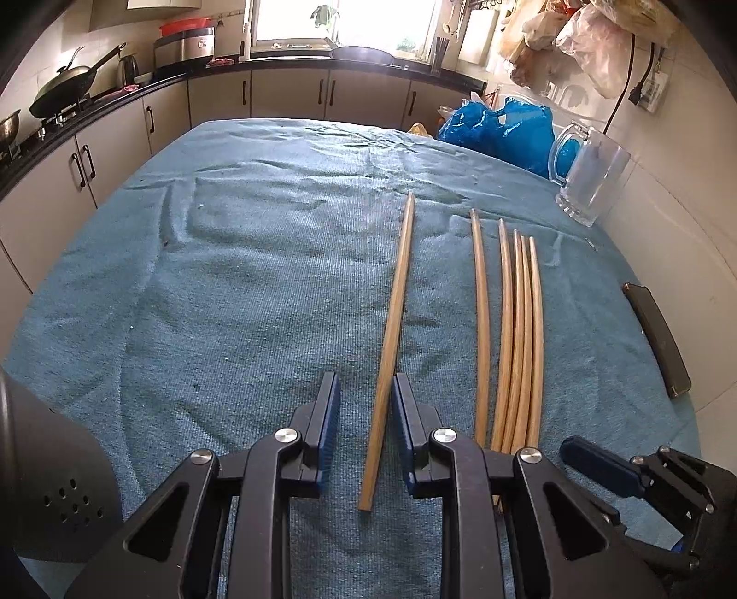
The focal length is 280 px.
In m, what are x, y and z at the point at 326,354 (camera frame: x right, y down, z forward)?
(-0.020, 0.023, 0.139)

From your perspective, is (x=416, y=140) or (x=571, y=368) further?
(x=416, y=140)

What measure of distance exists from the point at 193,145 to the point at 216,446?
1.195ft

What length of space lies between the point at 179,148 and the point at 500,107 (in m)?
1.140

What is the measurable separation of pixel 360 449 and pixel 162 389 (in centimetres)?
10.0

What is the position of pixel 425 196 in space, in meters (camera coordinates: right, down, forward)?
(0.058, -0.109, 0.257)

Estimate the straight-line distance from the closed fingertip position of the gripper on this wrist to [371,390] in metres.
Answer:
0.006

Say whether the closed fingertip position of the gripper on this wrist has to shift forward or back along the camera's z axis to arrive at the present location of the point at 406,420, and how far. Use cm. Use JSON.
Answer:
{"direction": "back", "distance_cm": 4.3}

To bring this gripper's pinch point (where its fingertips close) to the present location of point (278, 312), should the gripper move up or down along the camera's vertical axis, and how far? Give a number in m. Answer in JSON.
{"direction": "up", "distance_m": 0.032}

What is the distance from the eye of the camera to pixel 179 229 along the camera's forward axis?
0.577 feet

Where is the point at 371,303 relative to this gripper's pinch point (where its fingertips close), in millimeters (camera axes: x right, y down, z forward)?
(4, -37, 33)

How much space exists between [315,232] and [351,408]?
0.126 metres

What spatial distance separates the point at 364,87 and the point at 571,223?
114.1 cm

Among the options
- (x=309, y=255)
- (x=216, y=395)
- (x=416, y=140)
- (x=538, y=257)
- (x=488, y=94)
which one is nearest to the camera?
(x=216, y=395)

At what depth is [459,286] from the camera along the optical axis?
0.608 ft

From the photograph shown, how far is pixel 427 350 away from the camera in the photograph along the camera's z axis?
0.150 meters

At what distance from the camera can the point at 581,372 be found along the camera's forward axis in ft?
0.520

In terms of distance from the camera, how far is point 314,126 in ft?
1.130

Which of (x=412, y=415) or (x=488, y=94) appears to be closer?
(x=412, y=415)

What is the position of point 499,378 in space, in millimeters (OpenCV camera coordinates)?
(75, 40, 144)

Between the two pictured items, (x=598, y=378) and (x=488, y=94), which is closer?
(x=598, y=378)

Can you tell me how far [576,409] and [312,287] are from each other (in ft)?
0.617

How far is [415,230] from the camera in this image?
217 millimetres

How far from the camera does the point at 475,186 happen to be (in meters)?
0.305

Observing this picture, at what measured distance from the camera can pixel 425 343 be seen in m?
0.153

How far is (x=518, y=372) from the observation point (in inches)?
5.75

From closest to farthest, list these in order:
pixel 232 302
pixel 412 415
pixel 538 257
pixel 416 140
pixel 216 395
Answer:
1. pixel 412 415
2. pixel 216 395
3. pixel 232 302
4. pixel 538 257
5. pixel 416 140
